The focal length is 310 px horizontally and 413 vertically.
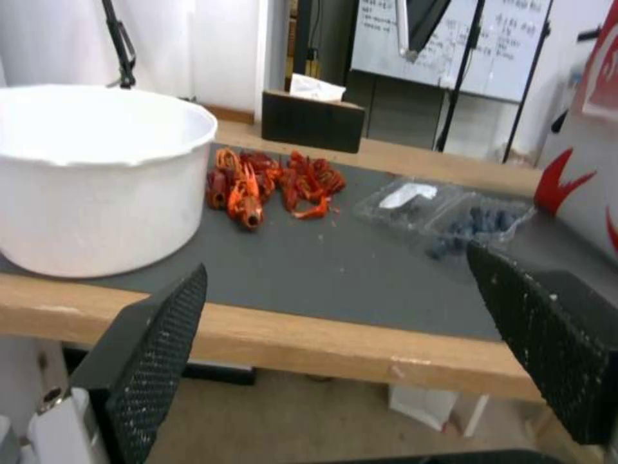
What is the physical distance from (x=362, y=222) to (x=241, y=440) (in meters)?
0.860

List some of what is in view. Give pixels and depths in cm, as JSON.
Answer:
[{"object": "container", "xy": [479, 223], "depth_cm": 44.2}]

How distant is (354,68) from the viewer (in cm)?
249.4

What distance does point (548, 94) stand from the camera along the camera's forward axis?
2.694m

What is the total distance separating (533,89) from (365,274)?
3159 mm

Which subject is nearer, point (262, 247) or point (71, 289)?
point (71, 289)

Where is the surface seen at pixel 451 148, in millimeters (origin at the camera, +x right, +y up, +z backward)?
(1340, 604, -2918)

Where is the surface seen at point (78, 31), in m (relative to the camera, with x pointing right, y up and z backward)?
(-0.568, 0.374, -0.757)

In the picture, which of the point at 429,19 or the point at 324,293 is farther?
the point at 429,19

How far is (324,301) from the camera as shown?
300 millimetres

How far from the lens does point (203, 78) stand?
2.561 ft

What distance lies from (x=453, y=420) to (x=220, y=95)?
120.7cm

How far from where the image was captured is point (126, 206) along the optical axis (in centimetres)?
25.4

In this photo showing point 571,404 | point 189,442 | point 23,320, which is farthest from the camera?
point 189,442

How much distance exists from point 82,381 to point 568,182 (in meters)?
0.713

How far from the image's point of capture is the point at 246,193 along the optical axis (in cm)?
42.2

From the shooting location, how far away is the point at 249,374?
3.864 feet

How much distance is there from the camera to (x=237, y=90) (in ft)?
2.594
